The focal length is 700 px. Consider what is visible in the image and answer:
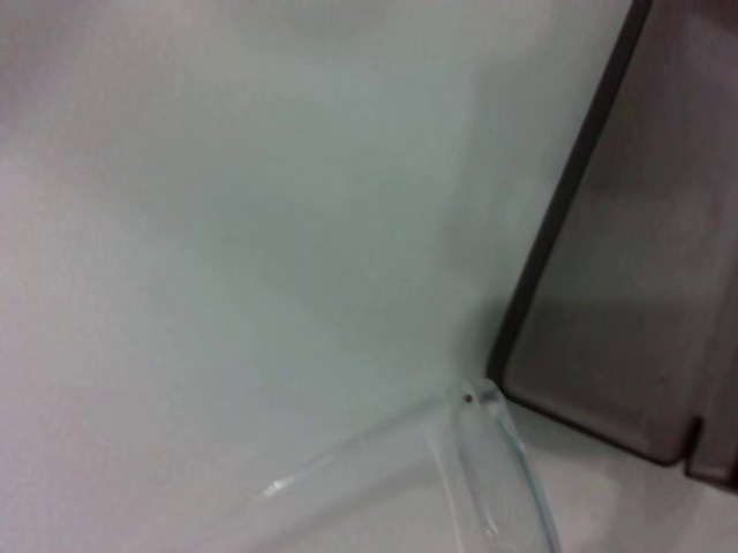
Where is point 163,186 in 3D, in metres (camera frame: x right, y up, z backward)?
(-0.067, 0.029, -0.220)

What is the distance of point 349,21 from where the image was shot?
23.2cm

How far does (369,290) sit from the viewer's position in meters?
0.229

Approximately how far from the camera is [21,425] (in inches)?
8.27

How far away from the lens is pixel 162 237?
0.219 metres

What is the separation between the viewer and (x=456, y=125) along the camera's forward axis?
0.775ft

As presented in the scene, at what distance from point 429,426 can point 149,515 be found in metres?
0.091

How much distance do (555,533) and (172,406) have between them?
0.433 ft

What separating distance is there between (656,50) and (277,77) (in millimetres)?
126

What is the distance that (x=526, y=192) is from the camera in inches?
9.43

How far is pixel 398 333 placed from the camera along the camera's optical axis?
230mm

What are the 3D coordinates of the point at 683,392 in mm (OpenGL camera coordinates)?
(100, -37, -229)

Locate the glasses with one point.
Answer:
[490,462]

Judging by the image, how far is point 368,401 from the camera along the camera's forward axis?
228 millimetres

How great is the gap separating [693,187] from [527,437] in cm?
10.0

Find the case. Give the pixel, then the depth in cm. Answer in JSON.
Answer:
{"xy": [646, 289], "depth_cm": 23.1}
